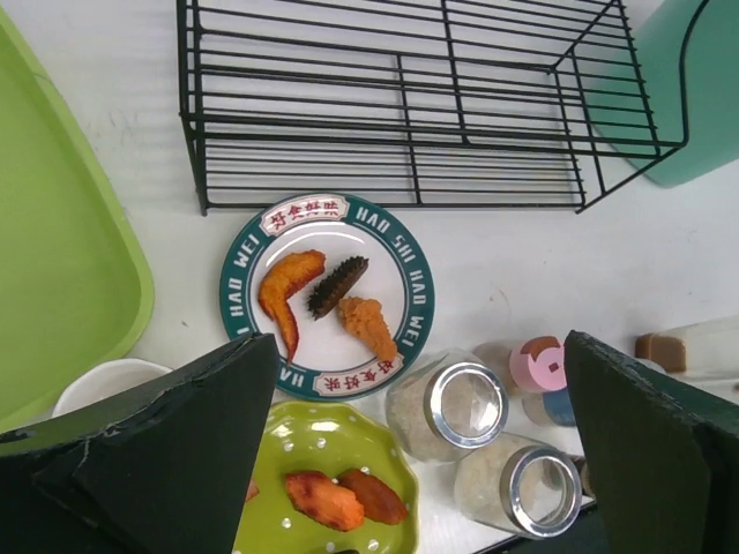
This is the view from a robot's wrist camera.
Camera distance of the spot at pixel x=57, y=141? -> The spot at pixel x=57, y=141 sits about 46cm away.
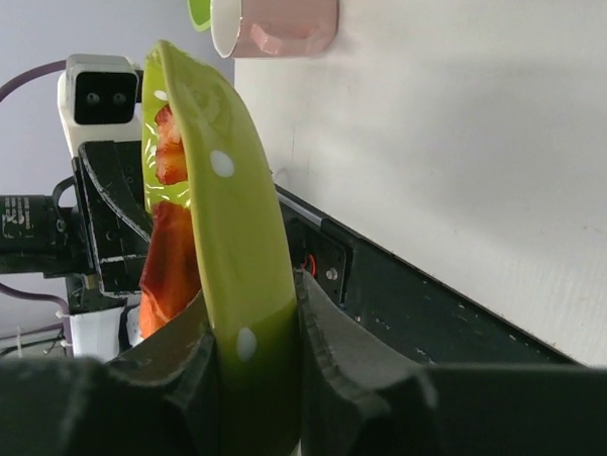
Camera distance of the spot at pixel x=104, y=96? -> The spot at pixel x=104, y=96 sits about 28cm away.
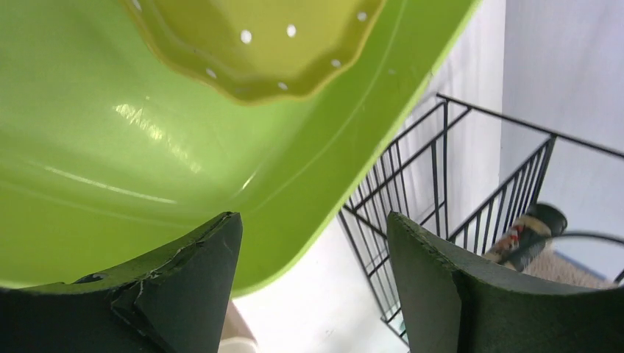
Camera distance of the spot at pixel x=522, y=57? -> The spot at pixel x=522, y=57 sits about 47cm away.
